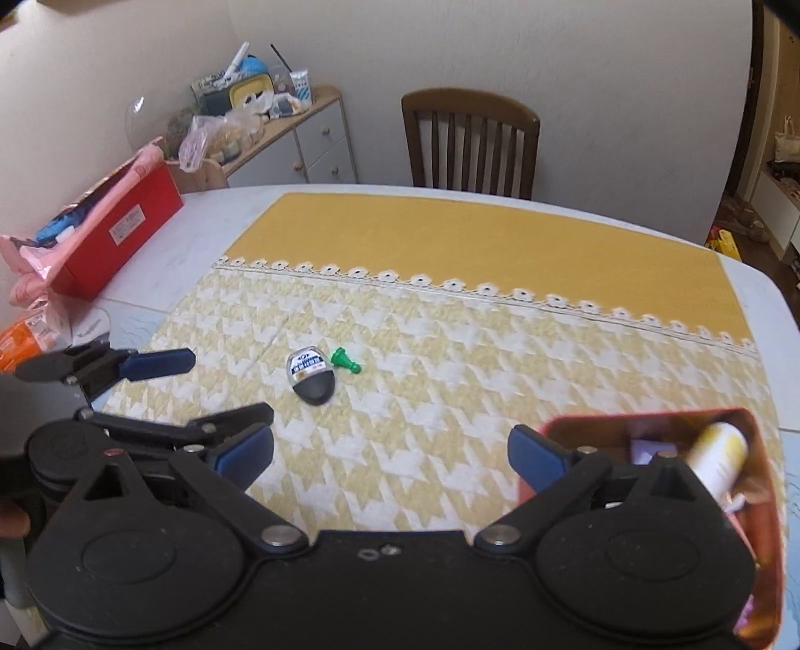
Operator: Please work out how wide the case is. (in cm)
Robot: 3.8 centimeters
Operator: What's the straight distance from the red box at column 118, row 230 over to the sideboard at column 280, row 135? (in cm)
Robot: 46.7 centimeters
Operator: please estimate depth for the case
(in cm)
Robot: 30.4 centimeters
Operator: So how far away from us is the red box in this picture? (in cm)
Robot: 49.9 centimeters
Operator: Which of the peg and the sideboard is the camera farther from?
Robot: the sideboard
